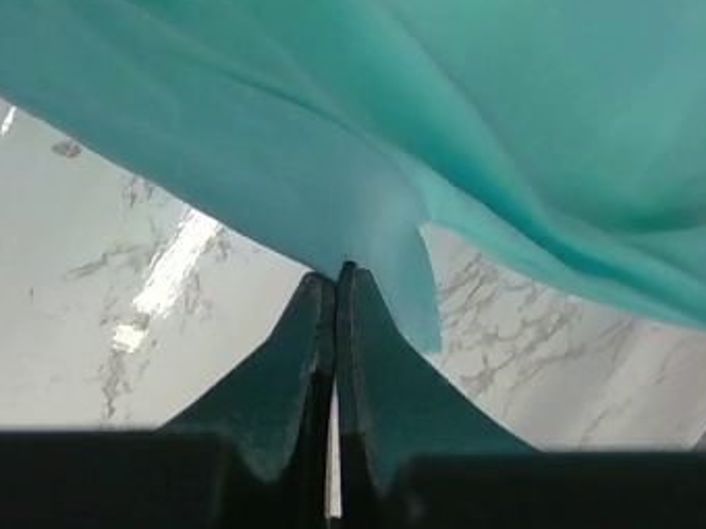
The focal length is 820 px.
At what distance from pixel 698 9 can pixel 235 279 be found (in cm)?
31.3

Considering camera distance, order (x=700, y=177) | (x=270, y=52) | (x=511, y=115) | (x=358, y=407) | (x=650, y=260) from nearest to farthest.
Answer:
(x=358, y=407) → (x=270, y=52) → (x=511, y=115) → (x=650, y=260) → (x=700, y=177)

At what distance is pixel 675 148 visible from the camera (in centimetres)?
52.1

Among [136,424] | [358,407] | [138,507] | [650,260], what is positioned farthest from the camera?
[650,260]

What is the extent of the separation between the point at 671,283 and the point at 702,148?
0.347 ft

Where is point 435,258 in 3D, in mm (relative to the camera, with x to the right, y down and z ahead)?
(44, -4, 443)

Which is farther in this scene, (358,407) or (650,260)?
(650,260)

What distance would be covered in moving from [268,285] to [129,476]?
13.93 inches

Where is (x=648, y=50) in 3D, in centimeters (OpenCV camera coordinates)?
(16.9, -12.3, 45.8)

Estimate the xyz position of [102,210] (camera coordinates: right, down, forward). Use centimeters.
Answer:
(-9.9, -2.2, 31.9)

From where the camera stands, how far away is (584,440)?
0.651m

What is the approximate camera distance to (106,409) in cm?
37.2

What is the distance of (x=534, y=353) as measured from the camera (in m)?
0.549

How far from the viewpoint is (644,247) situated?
0.501 m

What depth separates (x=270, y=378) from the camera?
95 millimetres

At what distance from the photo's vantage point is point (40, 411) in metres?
0.353

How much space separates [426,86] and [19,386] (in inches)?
8.47

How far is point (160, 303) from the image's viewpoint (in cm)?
35.8

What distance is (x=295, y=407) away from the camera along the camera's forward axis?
0.086 metres

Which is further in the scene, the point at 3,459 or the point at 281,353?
the point at 281,353

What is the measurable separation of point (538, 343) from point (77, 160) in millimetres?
342

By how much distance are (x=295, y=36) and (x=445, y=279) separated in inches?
7.31
